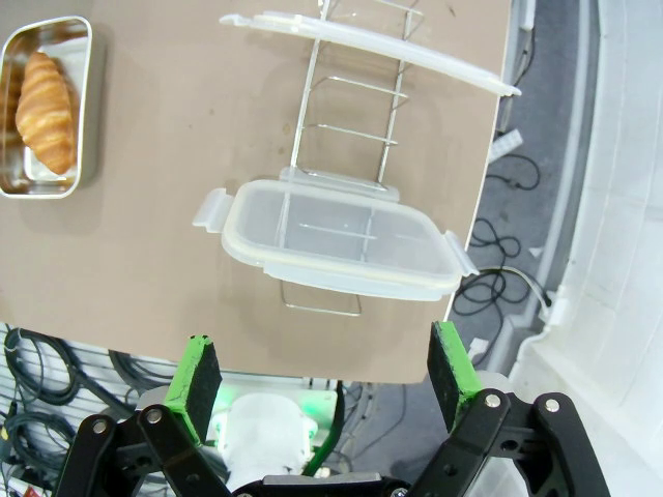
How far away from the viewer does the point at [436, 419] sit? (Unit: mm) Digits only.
1683
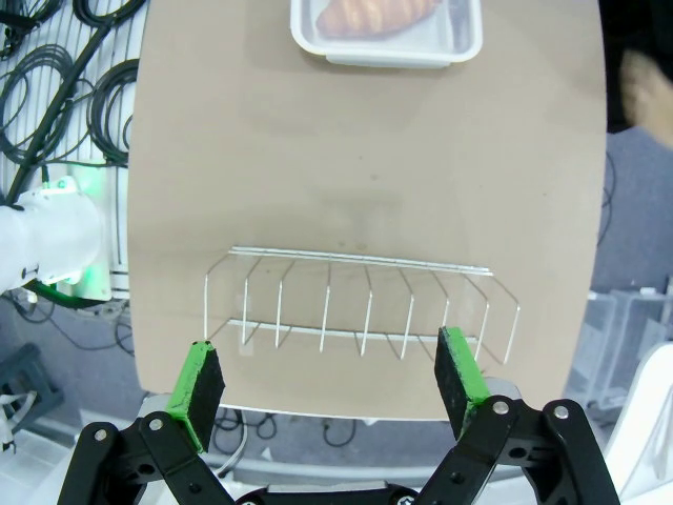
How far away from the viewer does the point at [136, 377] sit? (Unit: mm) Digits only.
1510
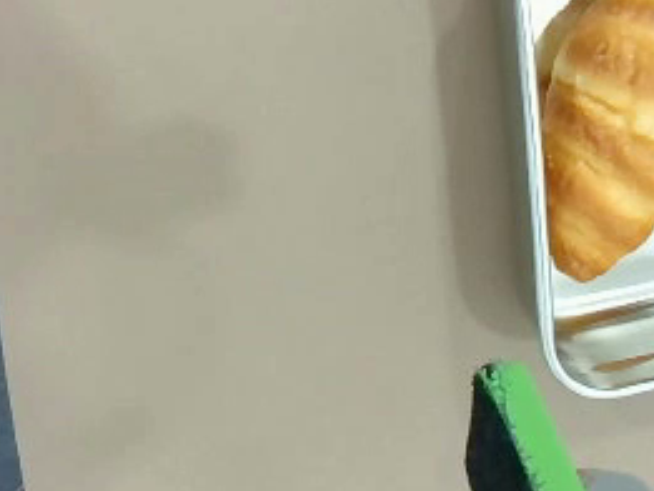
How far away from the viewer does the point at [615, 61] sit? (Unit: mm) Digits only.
297
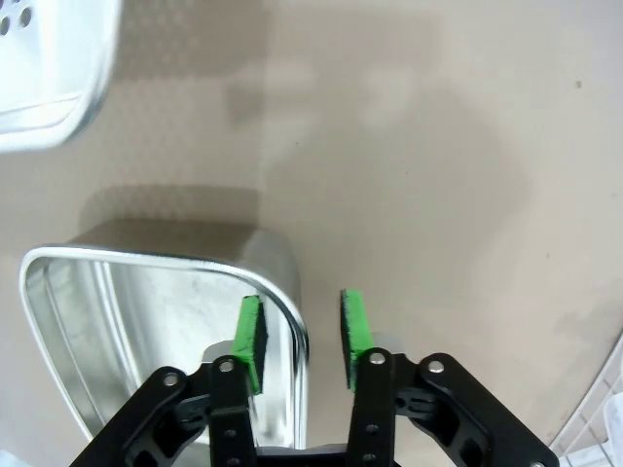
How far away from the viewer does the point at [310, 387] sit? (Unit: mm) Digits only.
170
